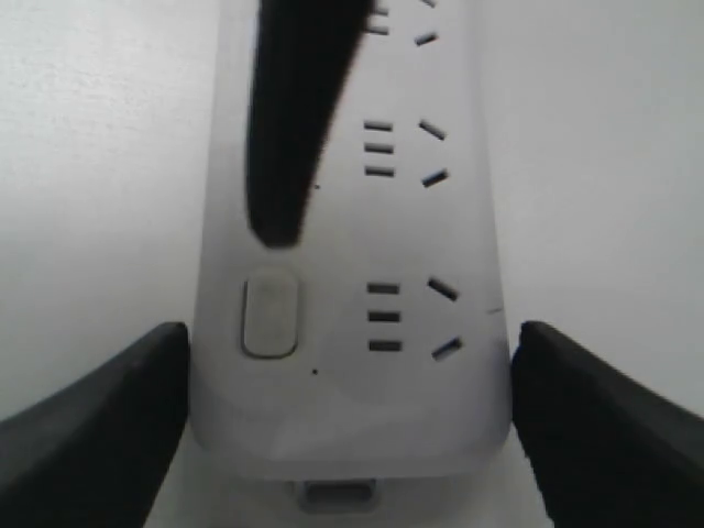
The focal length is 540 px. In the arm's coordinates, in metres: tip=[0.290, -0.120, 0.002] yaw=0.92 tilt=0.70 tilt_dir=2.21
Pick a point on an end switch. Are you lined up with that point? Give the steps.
End switch: pixel (270, 317)
Going straight down, the gripper lands at: (357, 383)
Offset right in the picture ≈ -0.020 m
Offset up in the picture ≈ 0.013 m
Picture right, in the arm's axes = (cos(yaw), sin(yaw)) = (cos(0.92), sin(0.92)) = (0.606, 0.796)
Picture up, in the arm's axes = (-sin(yaw), cos(yaw)) = (-0.796, 0.606)
Move = offset right * picture right + offset up * picture up = -0.020 * (0.606, 0.796) + 0.013 * (-0.796, 0.606) = (-0.022, -0.008) m
Target = tip + move = (0.290, -0.120) + (-0.022, -0.008) = (0.268, -0.128) m
Length of the move = sqrt((-0.022)^2 + (-0.008)^2) = 0.023 m
Lined up (within 0.02 m)? 0.023 >= 0.02, so no
